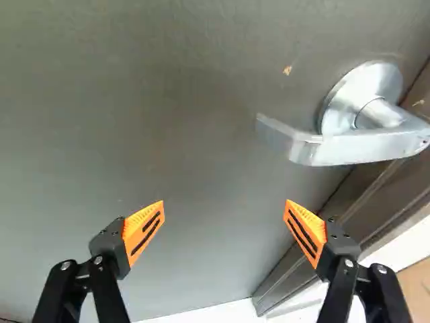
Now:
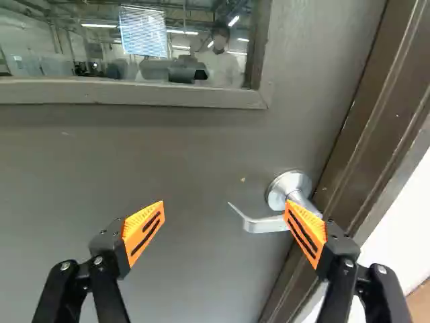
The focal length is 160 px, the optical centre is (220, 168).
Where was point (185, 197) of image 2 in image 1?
[179, 104]
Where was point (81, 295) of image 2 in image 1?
on the gripper
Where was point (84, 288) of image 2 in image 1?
on the gripper
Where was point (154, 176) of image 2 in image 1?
[109, 43]
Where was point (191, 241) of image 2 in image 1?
[194, 187]
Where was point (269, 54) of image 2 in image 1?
out of view
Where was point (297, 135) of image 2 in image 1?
out of view
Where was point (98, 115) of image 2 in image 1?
out of view
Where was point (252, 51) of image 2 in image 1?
out of view
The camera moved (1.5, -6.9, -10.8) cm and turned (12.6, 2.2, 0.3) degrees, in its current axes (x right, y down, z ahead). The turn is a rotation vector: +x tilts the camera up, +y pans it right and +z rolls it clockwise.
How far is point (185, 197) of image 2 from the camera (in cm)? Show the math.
In image 1: (179, 104)
Lens distortion: small
Corrected for the turn = (179, 104) rotated by (-12.6, -2.2, -0.3) degrees = (175, 142)
Shift in y = 142 - 197 = -55 px
Pixels from centre = 142 - 168 = -26 px
Depth = (focal length × move down - pixels from centre × move ahead) / shift = (160 × (-6.9) - (-26) × (-10.8)) / (-55) = (-1104 - 280.8) / (-55) = -1384.8 / (-55) = 25.2 cm
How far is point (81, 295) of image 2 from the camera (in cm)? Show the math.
In image 1: it moves with the camera, so can't triangulate
Depth ≈ 10.2 cm
